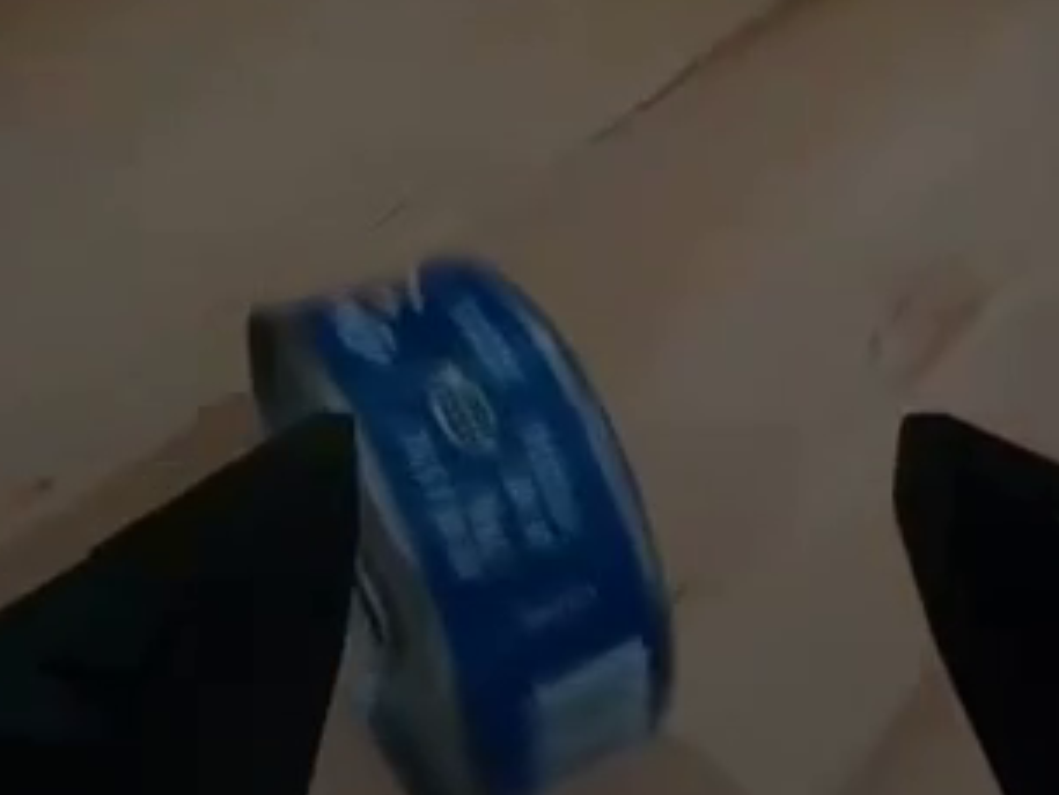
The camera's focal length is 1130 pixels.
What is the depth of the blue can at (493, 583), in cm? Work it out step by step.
Physical span ≈ 6.9 cm
Edges: (393, 281), (558, 779)
Apparent span = √((558 - 393)² + (779 - 281)²) = 525 px
Distance from the camera = focal length · physical span / apparent span = 1130 · 6.9 / 525 = 14.9 cm
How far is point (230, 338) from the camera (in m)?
0.226
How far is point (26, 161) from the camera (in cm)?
23.1
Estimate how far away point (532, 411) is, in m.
0.144
